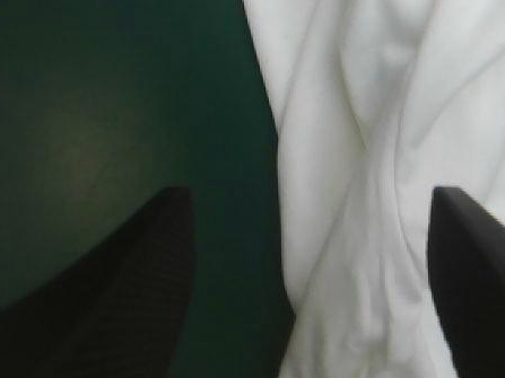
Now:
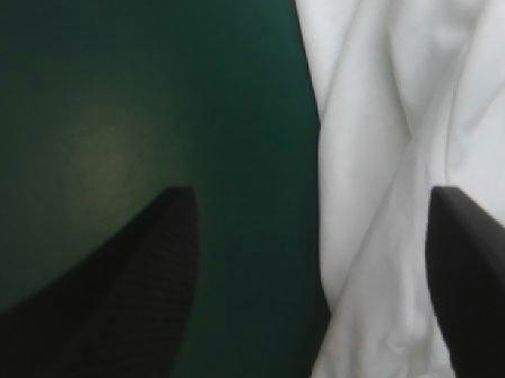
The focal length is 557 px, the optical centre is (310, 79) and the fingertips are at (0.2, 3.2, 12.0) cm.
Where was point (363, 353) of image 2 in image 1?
[325, 353]
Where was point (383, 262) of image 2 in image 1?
[341, 269]
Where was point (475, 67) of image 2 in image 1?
[420, 86]
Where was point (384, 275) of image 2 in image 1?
[342, 282]
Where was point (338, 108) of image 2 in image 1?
[294, 123]
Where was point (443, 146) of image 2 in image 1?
[392, 162]
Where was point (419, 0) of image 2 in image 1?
[367, 21]
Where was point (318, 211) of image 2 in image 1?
[279, 220]
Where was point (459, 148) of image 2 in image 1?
[407, 164]
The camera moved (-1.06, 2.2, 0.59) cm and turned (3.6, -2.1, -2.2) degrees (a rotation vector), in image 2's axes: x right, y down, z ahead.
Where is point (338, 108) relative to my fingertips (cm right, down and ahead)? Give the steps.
Same point in image 1: (294, 123)
Lens distortion: small
With the camera's turn undone = (294, 123) rotated by (-3.6, 2.1, 2.2) degrees = (312, 158)
Disparity in y = 158 − 108 = 50 px
Pixels from centre = 158 − 79 = 79 px
Depth = (focal length × move down − pixels from centre × move ahead) / disparity = (557 × 2.2 − 79 × 0.59) / 50 = (1225.4 − 46.61) / 50 = 1178.79 / 50 = 23.6 cm
Right of the camera = (x − centre x) × depth / focal length = (338 − 310) × 23.6 / 557 = 1.2 cm
Down from the camera = (y − centre y) × depth / focal length = (108 − 79) × 23.6 / 557 = 1.2 cm
From the fingertips = (right, down, depth) − fingertips = (1.2, 1.2, 23.6) − (0.2, 3.2, 12.0) = (1.0, -2.0, 11.6) cm
Between the fingers? no
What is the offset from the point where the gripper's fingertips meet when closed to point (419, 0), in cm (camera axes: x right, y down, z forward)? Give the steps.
Same point in image 1: (367, 21)
Lens distortion: small
With the camera's turn undone = (367, 21) rotated by (-3.6, 2.1, 2.2) degrees = (389, 59)
Disparity in y = 59 − 0 = 59 px
Pixels from centre = 59 − 79 = -20 px
Depth = (focal length × move down − pixels from centre × move ahead) / disparity = (557 × 2.2 − (-20) × 0.59) / 59 = (1225.4 − (-11.8)) / 59 = 1237.2 / 59 = 21.0 cm
Right of the camera = (x − centre x) × depth / focal length = (419 − 310) × 21.0 / 557 = 4.1 cm
Down from the camera = (y − centre y) × depth / focal length = (0 − 79) × 21.0 / 557 = -3.0 cm
From the fingertips = (right, down, depth) − fingertips = (4.1, -3.0, 21.0) − (0.2, 3.2, 12.0) = (3.9, -6.2, 9.0) cm
Between the fingers? no
